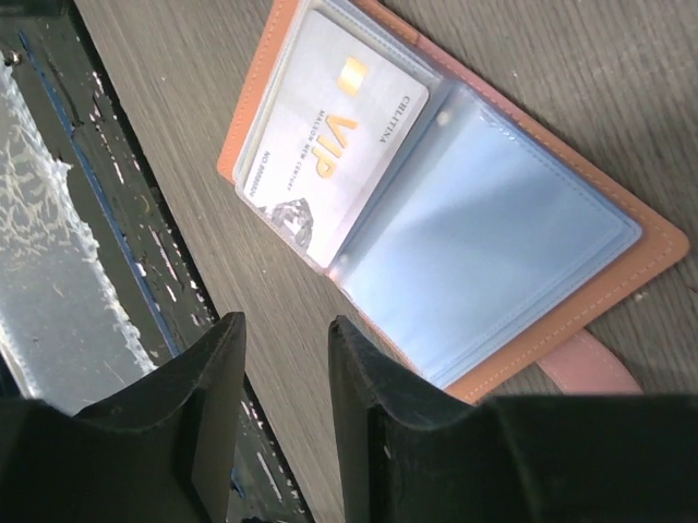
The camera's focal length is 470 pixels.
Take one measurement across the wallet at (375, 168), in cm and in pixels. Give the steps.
True size ~ 15.8 cm
Edge pixels: (249, 72), (582, 327)
Apparent size = sqrt((582 - 249)**2 + (327 - 72)**2) = 419 px
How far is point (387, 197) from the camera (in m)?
0.173
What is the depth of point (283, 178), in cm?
19.9
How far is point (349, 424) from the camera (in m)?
0.090
